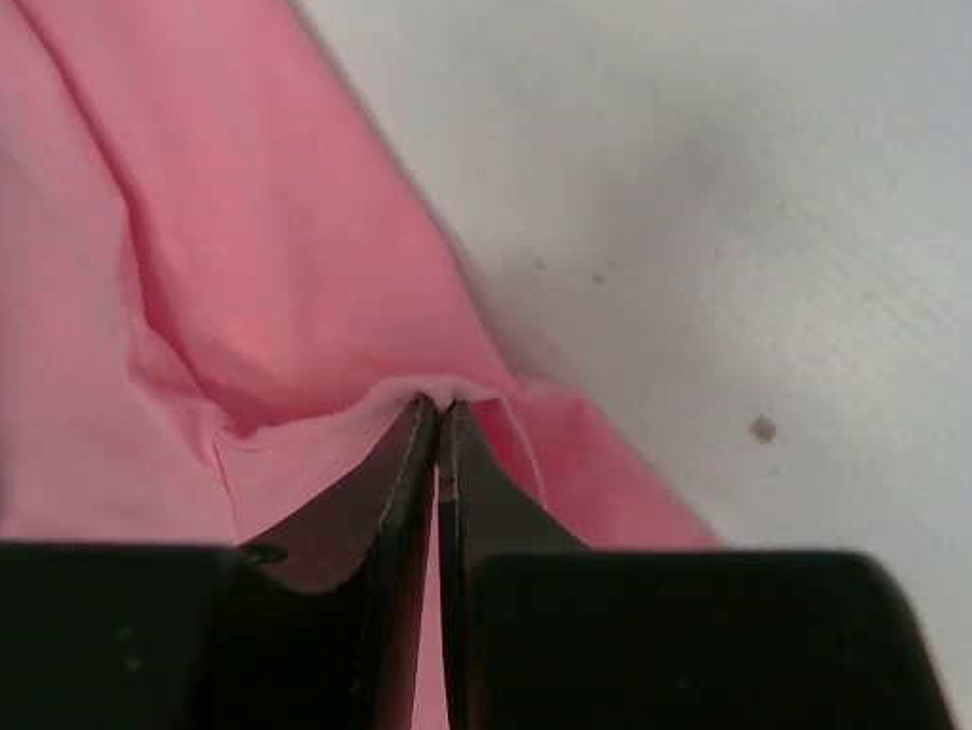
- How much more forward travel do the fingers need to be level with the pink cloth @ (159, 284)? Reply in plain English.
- Moving straight along its axis, the tool tip reaches the level of the pink cloth @ (159, 284) after 5.9 cm.
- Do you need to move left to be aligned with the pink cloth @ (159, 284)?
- Yes.
